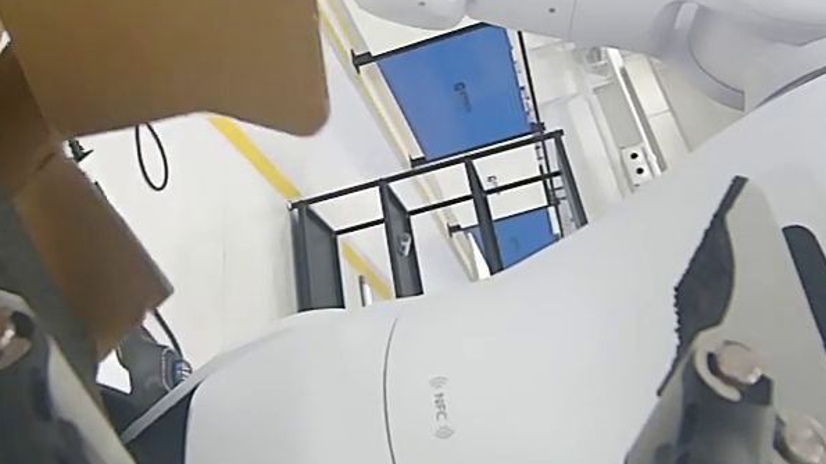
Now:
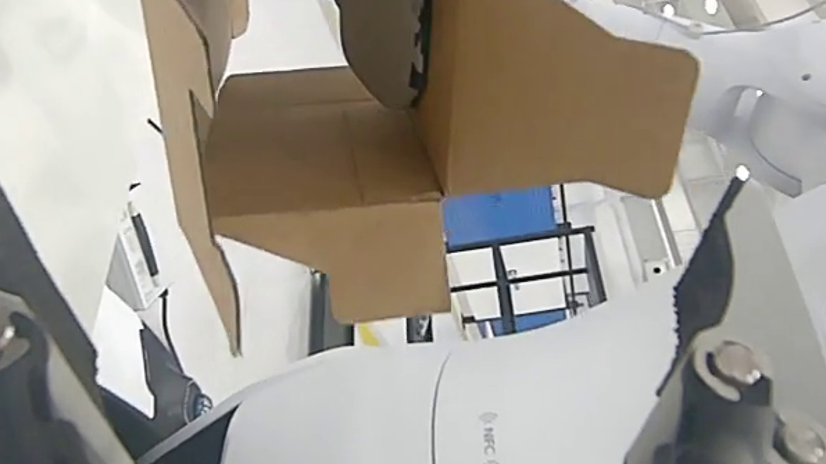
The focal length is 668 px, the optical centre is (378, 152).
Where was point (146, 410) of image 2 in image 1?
[123, 387]
